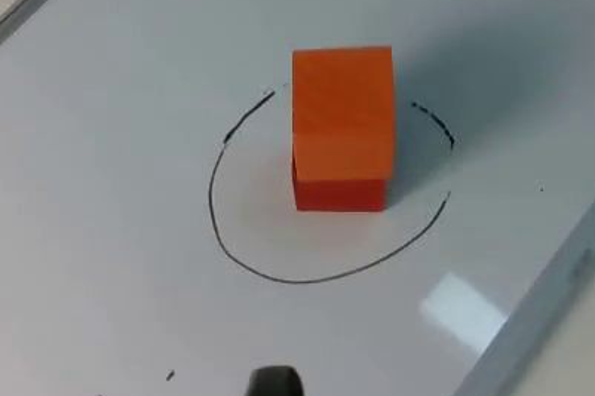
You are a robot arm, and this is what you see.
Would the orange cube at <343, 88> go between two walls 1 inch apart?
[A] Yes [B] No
B
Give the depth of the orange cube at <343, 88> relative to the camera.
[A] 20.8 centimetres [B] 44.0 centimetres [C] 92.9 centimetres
B
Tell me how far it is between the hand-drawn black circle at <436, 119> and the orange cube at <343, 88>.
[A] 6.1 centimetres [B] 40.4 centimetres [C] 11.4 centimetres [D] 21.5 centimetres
C
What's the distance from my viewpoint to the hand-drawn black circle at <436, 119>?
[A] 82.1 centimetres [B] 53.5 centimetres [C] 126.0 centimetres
B
